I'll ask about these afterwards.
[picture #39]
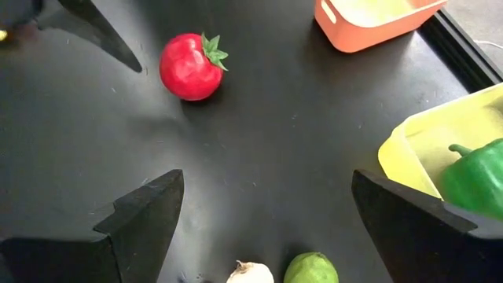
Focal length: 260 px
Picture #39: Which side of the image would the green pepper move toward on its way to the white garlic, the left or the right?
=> left
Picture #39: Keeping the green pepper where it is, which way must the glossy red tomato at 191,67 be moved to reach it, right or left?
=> right
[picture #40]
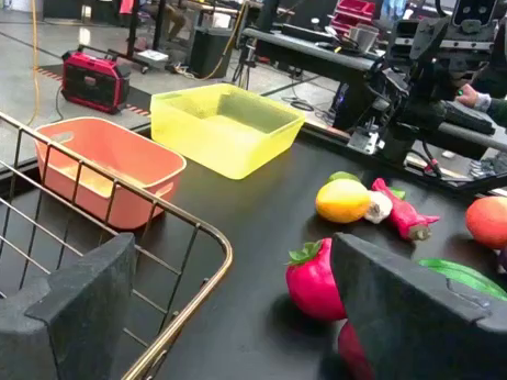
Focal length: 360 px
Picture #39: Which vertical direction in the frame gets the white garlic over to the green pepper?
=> up
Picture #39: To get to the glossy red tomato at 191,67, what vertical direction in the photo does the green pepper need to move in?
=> up
